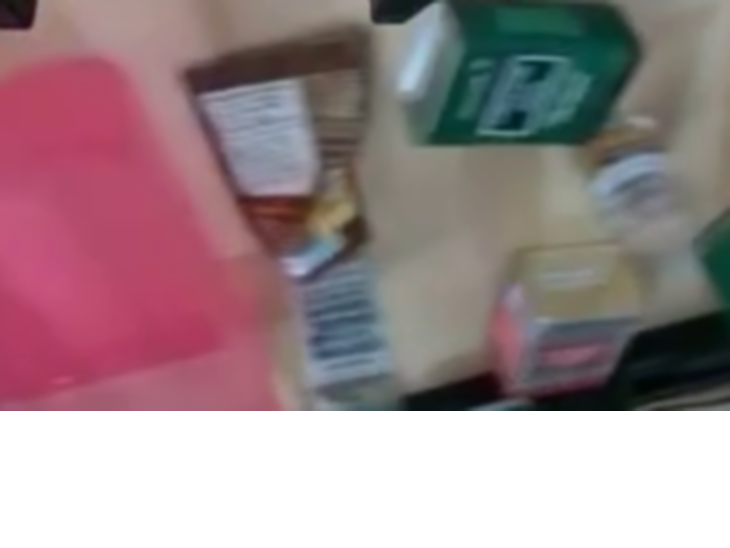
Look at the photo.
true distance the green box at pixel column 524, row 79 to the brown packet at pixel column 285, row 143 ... 107 millimetres
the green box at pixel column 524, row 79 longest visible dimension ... 93 millimetres
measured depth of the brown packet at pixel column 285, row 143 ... 395 millimetres
